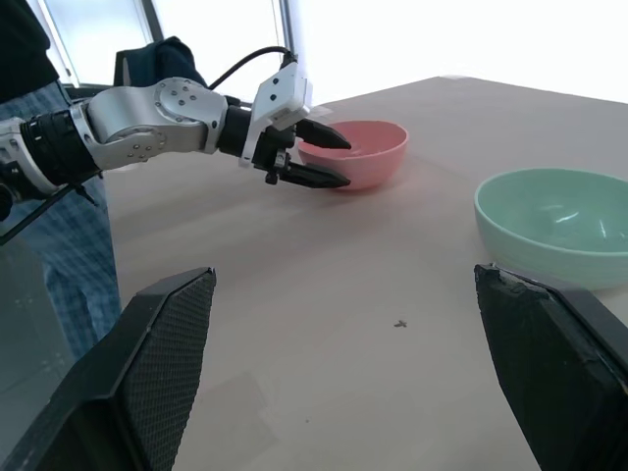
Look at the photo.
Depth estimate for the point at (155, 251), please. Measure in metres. 0.388 metres
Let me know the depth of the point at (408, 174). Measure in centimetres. 46.5 centimetres
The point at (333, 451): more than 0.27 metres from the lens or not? No
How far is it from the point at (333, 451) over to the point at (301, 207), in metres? 0.268 metres
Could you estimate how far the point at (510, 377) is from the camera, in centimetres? 8.3 centimetres
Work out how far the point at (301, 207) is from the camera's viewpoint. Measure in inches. 16.8 inches
